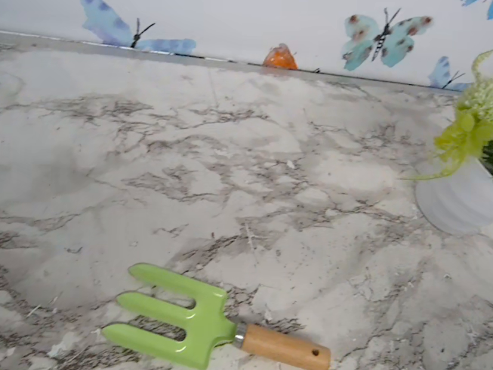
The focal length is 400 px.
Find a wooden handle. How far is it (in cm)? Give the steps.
Pixel: (265, 342)
Endpoints: (244, 336), (330, 362)
Apparent size = sqrt((330 - 244)**2 + (362 - 336)**2) = 90 px
True size ~ 7.9 cm
Distance from the camera = focal length * true size / apparent size = 400 * 7.9 / 90 = 35.1 cm
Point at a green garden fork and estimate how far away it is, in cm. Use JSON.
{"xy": [210, 330], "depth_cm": 35.1}
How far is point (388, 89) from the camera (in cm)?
65.4
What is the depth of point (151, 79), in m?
0.470
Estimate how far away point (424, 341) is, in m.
0.439
